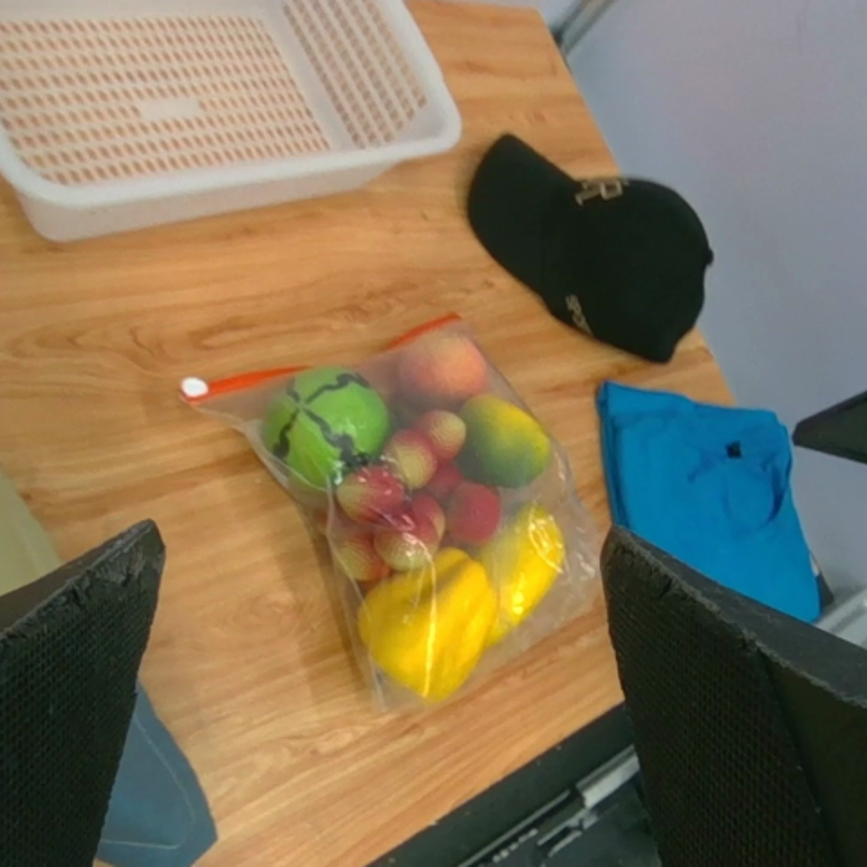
Input: Tell me whether the green ball needs to go down or up in the image to reach the black cap at pixel (589, 244).
Output: Up.
Input: The green ball is the destination. Which way should the black cap at pixel (589, 244) be pushed: left or right?
Output: Left.
Input: Is the black cap at pixel (589, 244) less than 10 in wide from edge to edge?
Output: Yep.
